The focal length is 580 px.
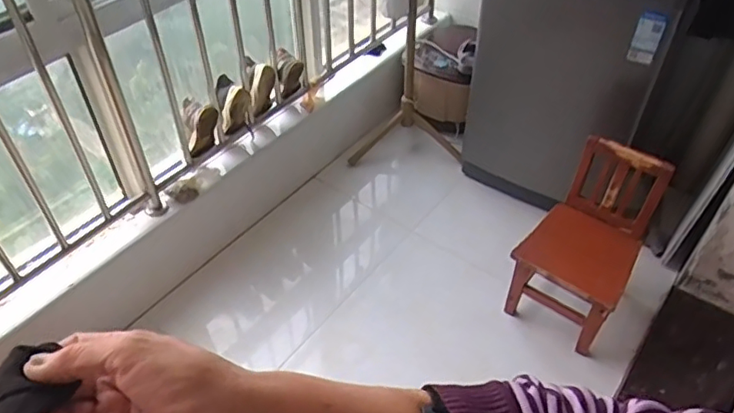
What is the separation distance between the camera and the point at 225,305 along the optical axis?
6.716 feet

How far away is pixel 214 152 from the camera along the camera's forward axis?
1752 millimetres

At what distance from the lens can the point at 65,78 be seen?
4.525ft

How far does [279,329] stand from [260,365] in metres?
0.148

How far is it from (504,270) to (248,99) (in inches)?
36.25

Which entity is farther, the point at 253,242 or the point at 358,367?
the point at 253,242

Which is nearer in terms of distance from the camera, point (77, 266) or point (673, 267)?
point (77, 266)

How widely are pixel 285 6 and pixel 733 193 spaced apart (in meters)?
1.359

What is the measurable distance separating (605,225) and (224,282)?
1239 millimetres

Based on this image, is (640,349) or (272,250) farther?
(272,250)

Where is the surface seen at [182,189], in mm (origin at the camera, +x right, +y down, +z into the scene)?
(-521, -49, 1650)

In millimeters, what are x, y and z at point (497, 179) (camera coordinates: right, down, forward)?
(445, -93, 1990)

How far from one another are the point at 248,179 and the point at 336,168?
1.141 ft

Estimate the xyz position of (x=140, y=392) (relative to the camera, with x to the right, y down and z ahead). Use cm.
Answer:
(-11.5, 9.5, 29.7)

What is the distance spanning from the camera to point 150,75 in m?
1.472

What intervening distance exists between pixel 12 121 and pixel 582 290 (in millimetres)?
1393

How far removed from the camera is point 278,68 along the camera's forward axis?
5.852 ft

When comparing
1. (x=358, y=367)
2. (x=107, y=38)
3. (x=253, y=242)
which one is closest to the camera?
(x=107, y=38)

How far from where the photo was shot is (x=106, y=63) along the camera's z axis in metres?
1.332

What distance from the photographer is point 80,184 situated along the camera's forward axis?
1487 mm

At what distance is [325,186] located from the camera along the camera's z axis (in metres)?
2.171

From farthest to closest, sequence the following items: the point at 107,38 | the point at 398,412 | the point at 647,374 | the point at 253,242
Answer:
the point at 253,242
the point at 647,374
the point at 107,38
the point at 398,412

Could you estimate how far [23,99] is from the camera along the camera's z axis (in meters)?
1.195
